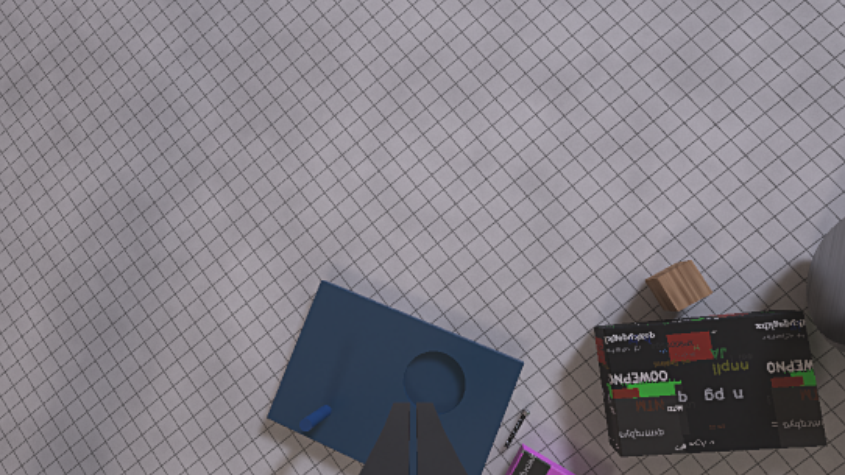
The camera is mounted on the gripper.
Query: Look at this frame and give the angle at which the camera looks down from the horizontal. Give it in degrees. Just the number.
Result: 79
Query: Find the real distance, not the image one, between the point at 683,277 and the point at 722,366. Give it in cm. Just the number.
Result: 4.9
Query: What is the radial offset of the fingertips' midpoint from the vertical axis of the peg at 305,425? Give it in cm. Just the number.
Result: 8.4
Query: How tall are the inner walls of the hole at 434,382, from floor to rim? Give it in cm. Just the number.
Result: 0.4
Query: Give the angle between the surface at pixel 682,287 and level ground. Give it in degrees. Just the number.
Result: 0
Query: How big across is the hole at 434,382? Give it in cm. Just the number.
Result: 3.7
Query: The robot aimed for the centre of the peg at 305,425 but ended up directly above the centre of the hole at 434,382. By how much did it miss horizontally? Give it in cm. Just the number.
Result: 6.9
